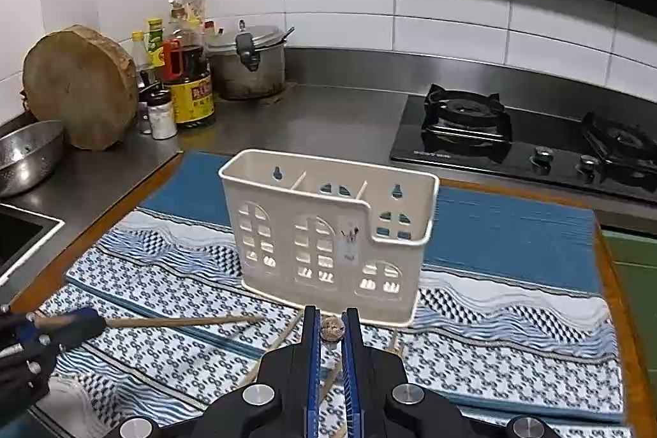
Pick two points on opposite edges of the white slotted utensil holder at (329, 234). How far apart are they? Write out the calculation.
Actual span ≈ 18.7 cm
Edges: (230, 219), (424, 253)
Apparent span = √((424 − 230)² + (253 − 219)²) = 197 px
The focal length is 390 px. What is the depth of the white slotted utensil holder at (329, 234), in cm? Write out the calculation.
Distance = focal length × actual span ÷ apparent span = 390 × 18.7 ÷ 197 = 37.0 cm
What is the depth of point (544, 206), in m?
0.505
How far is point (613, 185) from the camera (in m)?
0.658
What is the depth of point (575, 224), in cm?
47.3
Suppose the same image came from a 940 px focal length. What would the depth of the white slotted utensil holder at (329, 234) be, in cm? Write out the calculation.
Distance = focal length × actual span ÷ apparent span = 940 × 18.7 ÷ 197 = 89.2 cm
